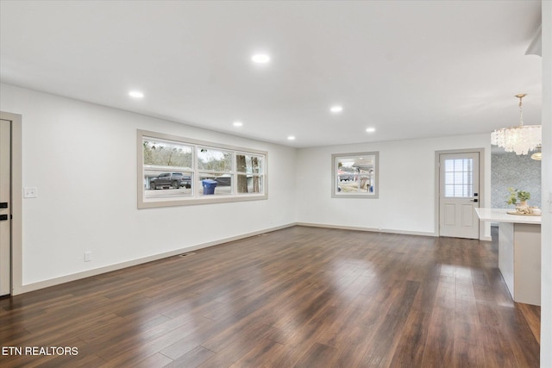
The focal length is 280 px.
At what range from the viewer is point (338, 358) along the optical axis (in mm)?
2107

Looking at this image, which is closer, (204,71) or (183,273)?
(204,71)

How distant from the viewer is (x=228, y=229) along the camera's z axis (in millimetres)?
6477

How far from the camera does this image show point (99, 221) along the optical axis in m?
4.17

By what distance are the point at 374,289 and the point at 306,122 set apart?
10.5ft

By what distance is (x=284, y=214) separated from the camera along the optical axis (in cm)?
853

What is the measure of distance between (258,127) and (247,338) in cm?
429

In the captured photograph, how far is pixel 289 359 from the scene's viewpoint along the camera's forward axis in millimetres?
2100

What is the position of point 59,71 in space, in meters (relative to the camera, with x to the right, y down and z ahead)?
(-2.27, -1.18, 2.97)

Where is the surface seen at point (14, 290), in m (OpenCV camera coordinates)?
(-3.10, 1.26, 3.35)

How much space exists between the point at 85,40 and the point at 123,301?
2644 millimetres

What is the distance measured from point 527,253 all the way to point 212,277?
150 inches

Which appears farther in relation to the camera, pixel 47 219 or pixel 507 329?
pixel 47 219

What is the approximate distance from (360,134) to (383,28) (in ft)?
15.5

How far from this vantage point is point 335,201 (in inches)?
332

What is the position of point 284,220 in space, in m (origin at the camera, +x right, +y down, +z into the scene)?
(0.25, 1.09, 8.54)

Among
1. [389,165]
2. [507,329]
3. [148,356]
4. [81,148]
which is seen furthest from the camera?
[389,165]

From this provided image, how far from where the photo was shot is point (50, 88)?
3461mm

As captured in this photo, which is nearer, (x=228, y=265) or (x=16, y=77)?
(x=16, y=77)

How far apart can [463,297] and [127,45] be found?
431 cm

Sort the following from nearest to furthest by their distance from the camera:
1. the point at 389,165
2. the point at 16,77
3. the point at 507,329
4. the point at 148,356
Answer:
1. the point at 148,356
2. the point at 507,329
3. the point at 16,77
4. the point at 389,165

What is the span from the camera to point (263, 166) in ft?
25.4

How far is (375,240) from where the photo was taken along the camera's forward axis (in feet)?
21.7
